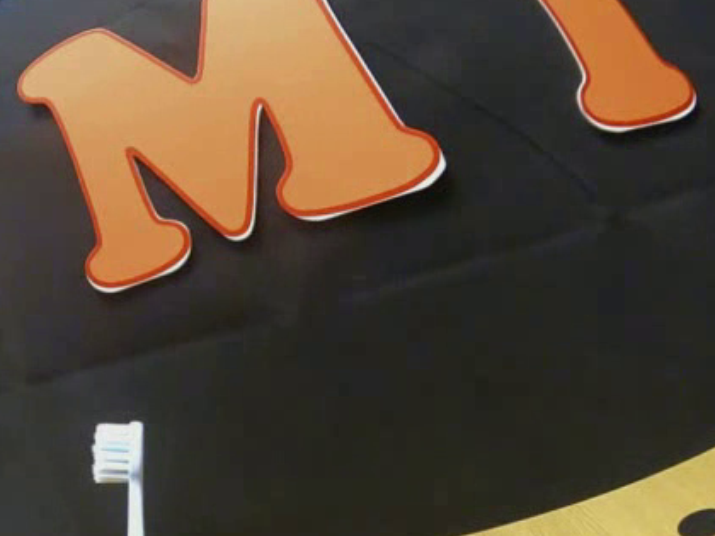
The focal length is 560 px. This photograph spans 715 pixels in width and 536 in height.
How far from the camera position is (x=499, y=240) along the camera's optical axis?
1.490 feet

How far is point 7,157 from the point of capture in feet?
1.609

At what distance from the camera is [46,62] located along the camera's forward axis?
18.86 inches

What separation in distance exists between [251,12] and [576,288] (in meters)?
0.388

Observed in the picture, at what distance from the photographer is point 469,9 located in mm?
444

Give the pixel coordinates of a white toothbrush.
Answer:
[128, 516]

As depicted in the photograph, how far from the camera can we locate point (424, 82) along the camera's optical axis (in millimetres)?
450

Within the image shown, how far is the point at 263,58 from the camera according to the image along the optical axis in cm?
45.8

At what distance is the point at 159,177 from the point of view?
47.1 centimetres

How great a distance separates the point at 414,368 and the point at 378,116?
9.36 inches

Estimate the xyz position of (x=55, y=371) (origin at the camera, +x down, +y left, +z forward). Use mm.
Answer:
(122, 310, 494)

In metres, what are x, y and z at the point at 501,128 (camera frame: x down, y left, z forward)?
(-0.133, -0.134, 0.447)

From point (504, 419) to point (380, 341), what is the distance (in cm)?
13.9

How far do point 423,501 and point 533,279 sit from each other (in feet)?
0.790

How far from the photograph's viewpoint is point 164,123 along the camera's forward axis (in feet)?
1.535
